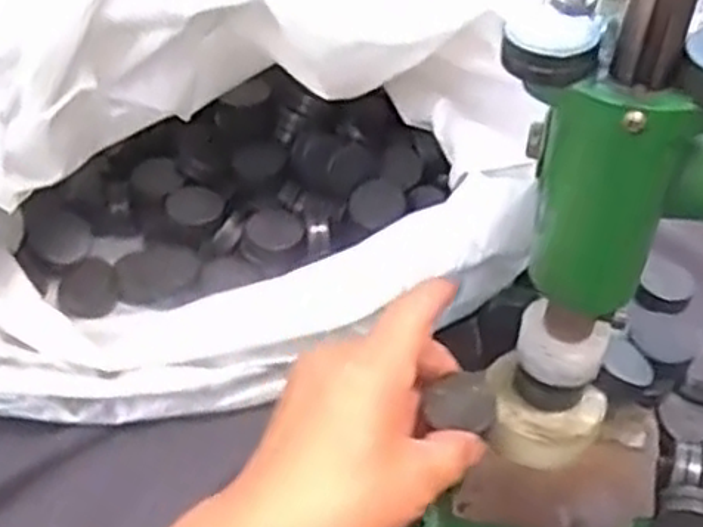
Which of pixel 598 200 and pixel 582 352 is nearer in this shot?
pixel 598 200

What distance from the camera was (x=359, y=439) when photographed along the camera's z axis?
0.347 metres

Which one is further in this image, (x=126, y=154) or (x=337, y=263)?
(x=126, y=154)

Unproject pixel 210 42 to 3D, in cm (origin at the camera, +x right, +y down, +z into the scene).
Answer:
(-7.3, -11.5, 48.1)

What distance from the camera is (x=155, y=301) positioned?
526 millimetres

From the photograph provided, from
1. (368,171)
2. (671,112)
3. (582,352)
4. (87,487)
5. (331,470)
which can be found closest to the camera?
(671,112)

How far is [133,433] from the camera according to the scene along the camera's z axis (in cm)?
47.4

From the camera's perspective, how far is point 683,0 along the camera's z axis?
29.4 cm

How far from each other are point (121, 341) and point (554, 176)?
0.254 meters

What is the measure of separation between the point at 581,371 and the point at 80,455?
0.247m

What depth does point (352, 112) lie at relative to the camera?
56.7cm

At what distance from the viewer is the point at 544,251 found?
0.375 m

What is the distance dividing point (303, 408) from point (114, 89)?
193 millimetres

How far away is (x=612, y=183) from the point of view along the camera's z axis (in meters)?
0.339

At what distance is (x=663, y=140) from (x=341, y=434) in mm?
156

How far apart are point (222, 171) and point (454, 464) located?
0.841 ft

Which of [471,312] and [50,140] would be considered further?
[471,312]

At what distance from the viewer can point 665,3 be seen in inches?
11.58

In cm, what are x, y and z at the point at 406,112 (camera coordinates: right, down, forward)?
(3.3, -9.1, 56.1)

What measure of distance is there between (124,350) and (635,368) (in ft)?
0.842

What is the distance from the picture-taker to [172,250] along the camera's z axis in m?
0.543

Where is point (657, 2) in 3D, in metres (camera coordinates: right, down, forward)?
(0.097, -0.083, 0.294)

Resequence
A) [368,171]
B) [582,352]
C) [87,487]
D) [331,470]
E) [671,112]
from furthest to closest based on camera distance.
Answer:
[368,171]
[87,487]
[582,352]
[331,470]
[671,112]
